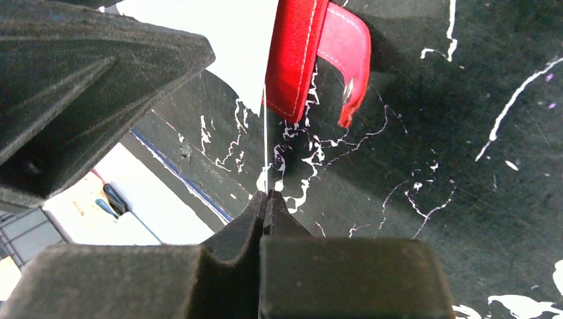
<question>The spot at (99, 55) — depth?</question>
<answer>About 3.3 inches</answer>
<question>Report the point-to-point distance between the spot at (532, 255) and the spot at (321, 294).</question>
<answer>About 5.0 inches</answer>
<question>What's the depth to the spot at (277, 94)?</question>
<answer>About 5.9 inches</answer>
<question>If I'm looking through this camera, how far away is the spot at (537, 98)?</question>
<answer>About 3.4 inches</answer>
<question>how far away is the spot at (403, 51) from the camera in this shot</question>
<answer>About 4.1 inches</answer>
